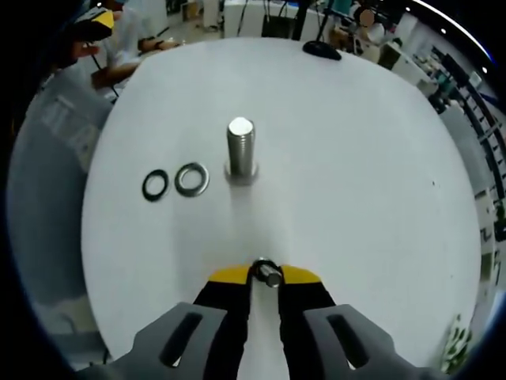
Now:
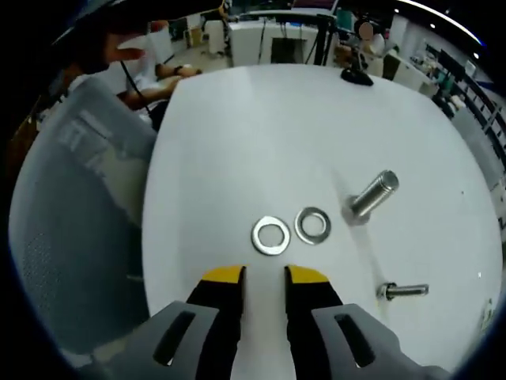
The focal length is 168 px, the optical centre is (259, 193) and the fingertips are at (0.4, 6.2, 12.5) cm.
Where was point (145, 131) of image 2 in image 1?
[104, 107]
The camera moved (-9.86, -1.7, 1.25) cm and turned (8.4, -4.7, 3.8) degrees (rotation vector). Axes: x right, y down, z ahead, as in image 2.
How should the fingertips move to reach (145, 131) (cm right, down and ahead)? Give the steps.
Match in image 1: (104, 107)
Lens distortion: too large to triangulate
Depth ≈ 20.2 cm
Right of the camera ≈ -17.6 cm
Down from the camera ≈ -9.7 cm
Offset = (right, down, depth) - fingertips = (-17.6, -9.7, 20.2) - (0.4, 6.2, 12.5) = (-18.0, -15.9, 7.7) cm
Would the fingertips close on that exact spot? no
